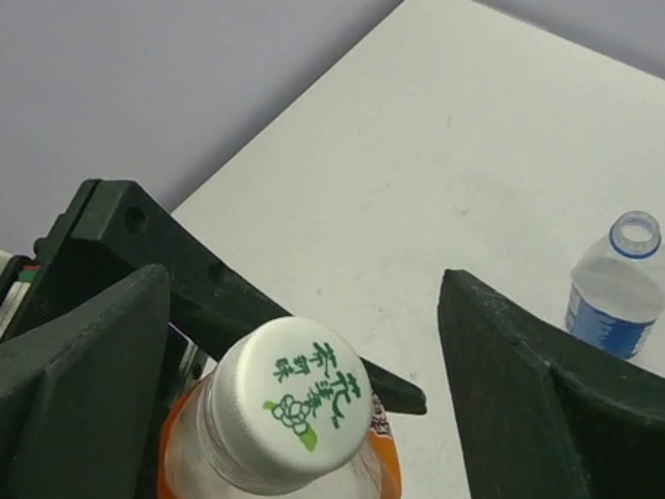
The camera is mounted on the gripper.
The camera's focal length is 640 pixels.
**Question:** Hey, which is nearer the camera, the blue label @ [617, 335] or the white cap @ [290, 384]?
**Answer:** white cap

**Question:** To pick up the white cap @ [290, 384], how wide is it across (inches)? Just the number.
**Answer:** 1.2

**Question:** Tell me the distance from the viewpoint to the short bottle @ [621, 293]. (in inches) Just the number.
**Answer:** 17.5

